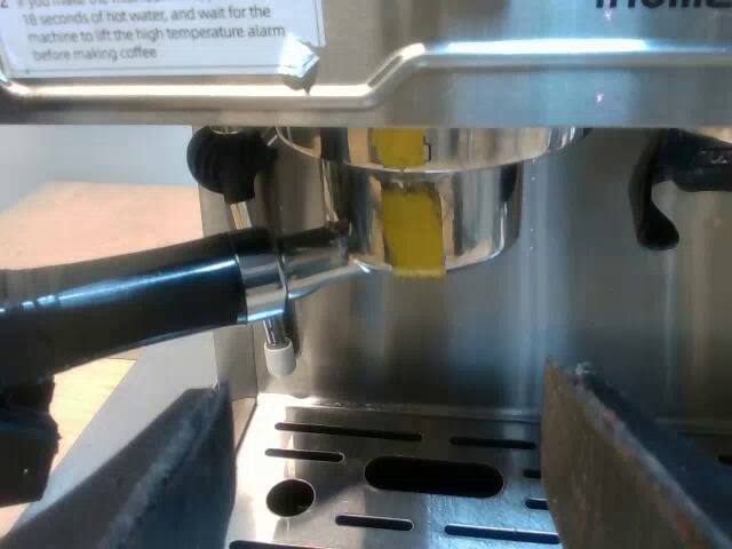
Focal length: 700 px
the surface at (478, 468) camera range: 29.3 centimetres.
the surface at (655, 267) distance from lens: 28.7 centimetres.
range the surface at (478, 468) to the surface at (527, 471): 2.0 centimetres.
